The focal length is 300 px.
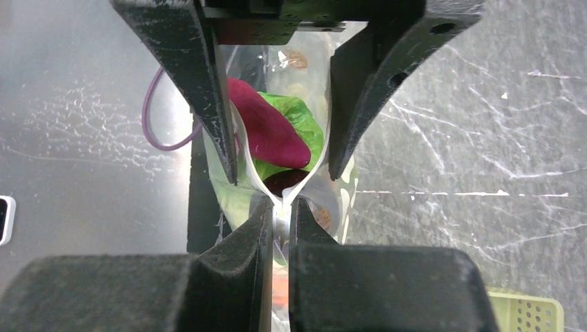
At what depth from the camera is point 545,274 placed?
1.697 ft

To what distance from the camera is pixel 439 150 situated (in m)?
0.527

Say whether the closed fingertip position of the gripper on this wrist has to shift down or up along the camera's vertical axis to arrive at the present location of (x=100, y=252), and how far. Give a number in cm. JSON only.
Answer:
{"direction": "down", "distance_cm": 12.1}

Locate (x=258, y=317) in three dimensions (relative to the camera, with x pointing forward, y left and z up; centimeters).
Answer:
(6.2, 0.8, -3.2)

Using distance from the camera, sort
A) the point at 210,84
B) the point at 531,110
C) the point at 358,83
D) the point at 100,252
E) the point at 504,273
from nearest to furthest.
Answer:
the point at 210,84 < the point at 358,83 < the point at 100,252 < the point at 504,273 < the point at 531,110

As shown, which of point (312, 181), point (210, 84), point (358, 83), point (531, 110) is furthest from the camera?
point (531, 110)

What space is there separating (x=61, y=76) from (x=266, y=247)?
0.590 metres

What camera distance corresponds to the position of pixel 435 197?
51.7 cm

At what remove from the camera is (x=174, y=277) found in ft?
0.104

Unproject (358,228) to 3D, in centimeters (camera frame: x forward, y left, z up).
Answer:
(50.3, -9.9, -10.7)

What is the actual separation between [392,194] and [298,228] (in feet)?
1.464

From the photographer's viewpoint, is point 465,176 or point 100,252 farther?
point 465,176

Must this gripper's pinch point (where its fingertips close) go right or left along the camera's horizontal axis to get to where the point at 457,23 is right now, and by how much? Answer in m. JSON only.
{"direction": "right", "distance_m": 0.056}

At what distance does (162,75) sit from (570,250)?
77.2 cm

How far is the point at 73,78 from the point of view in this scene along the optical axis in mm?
496

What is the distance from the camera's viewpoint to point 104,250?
0.471 meters

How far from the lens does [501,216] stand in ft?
1.714

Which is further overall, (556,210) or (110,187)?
(556,210)

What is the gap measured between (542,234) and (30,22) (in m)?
0.955

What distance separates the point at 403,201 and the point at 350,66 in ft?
1.350

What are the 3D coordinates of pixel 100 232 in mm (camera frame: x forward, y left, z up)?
(473, 316, -108)

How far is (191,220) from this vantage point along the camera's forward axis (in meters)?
0.481

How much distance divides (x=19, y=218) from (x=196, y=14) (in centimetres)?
57.9

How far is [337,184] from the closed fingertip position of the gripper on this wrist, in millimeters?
57

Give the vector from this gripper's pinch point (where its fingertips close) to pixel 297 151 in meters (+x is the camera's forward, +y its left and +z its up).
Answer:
(0.061, -0.005, 0.028)

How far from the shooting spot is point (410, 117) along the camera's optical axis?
0.529 meters

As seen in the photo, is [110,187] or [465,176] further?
[465,176]
